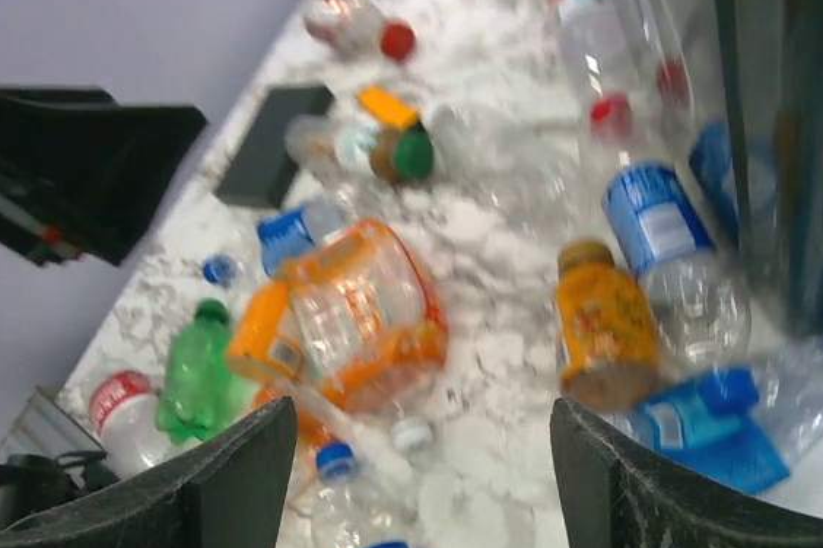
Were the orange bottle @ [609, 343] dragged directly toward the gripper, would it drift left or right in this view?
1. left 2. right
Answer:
1.
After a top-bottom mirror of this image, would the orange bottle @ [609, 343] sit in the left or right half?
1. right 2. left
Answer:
1.
